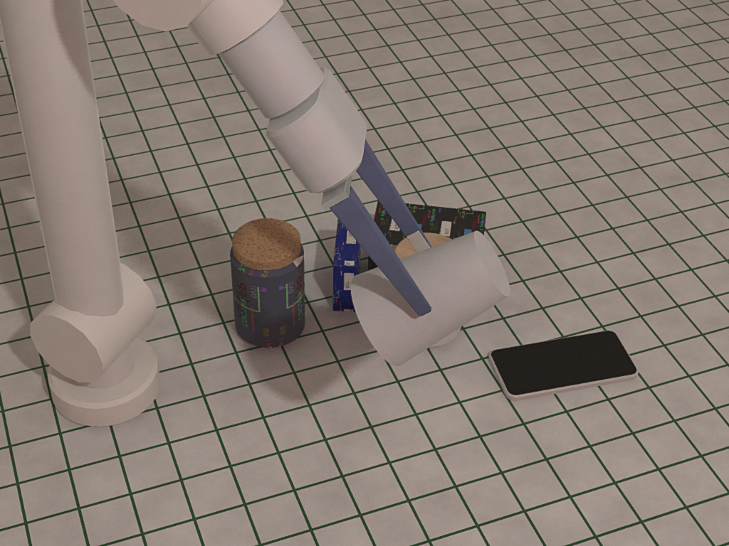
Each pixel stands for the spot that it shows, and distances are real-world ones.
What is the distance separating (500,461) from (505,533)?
88 millimetres

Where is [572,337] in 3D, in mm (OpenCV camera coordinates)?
(232, 72, 1308)

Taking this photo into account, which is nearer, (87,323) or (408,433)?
(87,323)

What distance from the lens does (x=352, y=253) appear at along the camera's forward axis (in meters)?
1.31

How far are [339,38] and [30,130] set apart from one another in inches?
34.50

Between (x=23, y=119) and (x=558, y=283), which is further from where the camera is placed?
(x=558, y=283)

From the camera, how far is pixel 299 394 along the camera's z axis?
1.25m

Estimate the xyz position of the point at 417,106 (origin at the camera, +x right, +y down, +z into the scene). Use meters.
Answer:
(0.075, -0.236, 1.664)

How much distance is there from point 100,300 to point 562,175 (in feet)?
2.25

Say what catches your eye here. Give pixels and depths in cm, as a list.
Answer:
- cup [446,285]: 90.3 cm
- phone [562,365]: 127.5 cm

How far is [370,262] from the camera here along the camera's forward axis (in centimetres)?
134.9

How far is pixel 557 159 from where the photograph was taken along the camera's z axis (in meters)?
1.57

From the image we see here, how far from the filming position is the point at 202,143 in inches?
62.44

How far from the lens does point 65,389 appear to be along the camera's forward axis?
1.20m

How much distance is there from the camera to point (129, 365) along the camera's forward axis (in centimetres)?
120.7

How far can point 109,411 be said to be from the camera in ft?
3.90

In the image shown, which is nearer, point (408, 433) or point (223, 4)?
point (223, 4)
